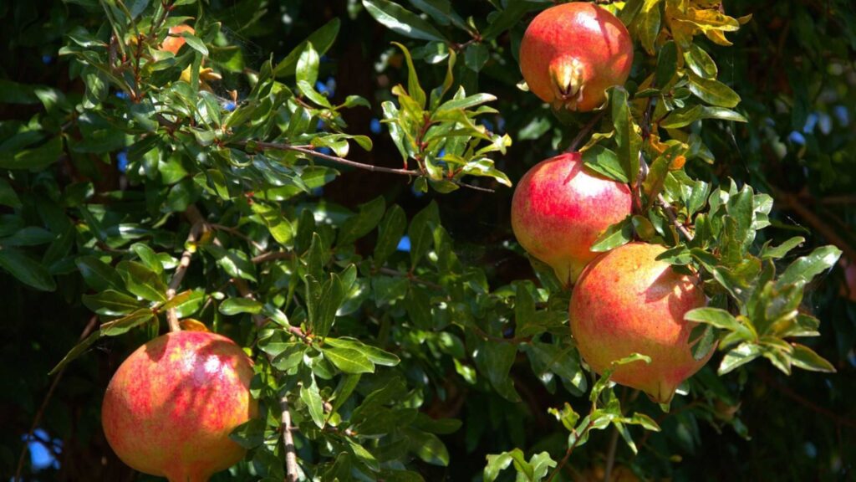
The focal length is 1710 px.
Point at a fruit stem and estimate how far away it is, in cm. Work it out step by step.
Pixel: (183, 266)
Edges: (170, 330), (197, 210)
Span in pixels = sqrt((197 - 170)^2 + (330 - 210)^2) = 123 px
Real span ≈ 8.9 cm
Distance = focal length * real span / span in pixels = 1710 * 8.9 / 123 = 123.7 cm
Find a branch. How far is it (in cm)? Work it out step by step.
Pixel: (349, 161)
Edges: (236, 143), (492, 190)
Span in pixels = sqrt((492 - 236)^2 + (190 - 143)^2) = 260 px
Real span ≈ 17.0 cm
Distance = focal length * real span / span in pixels = 1710 * 17.0 / 260 = 111.8 cm
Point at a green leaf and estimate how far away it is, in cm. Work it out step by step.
Pixel: (625, 132)
Edges: (616, 87), (634, 178)
Span in pixels = sqrt((634 - 616)^2 + (178 - 87)^2) = 93 px
Real span ≈ 5.6 cm
Distance = focal length * real span / span in pixels = 1710 * 5.6 / 93 = 103.0 cm
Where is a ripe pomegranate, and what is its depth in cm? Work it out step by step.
Pixel: (636, 318)
Edges: (608, 253), (670, 399)
Span in pixels = sqrt((670 - 608)^2 + (399 - 253)^2) = 159 px
Real span ≈ 9.0 cm
Distance = focal length * real span / span in pixels = 1710 * 9.0 / 159 = 96.8 cm
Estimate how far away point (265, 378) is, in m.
1.127
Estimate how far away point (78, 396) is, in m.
1.526
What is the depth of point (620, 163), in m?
1.043
